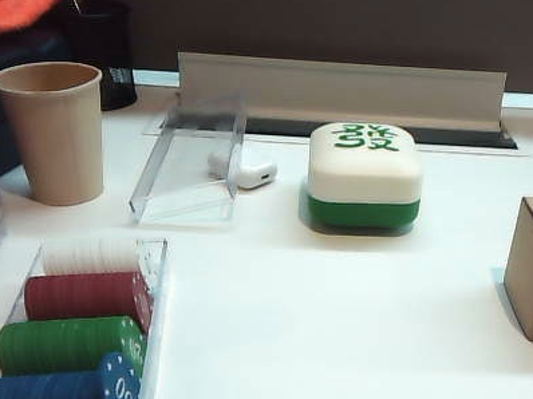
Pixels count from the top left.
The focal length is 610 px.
Query: Length of the paper cup? Reply in plain English.
Result: It's about 10.9cm long.
